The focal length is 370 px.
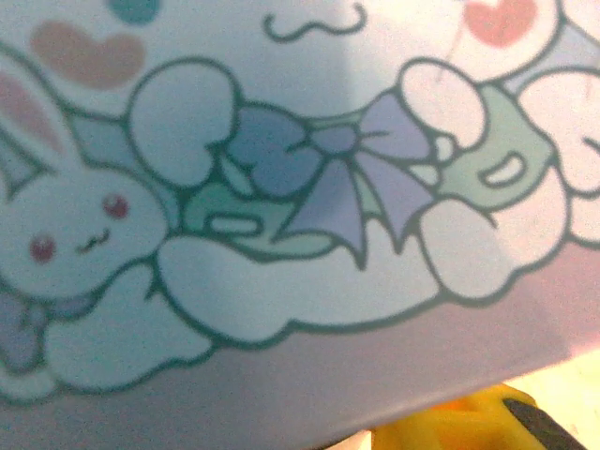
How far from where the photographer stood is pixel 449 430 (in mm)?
54

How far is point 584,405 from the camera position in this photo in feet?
0.40
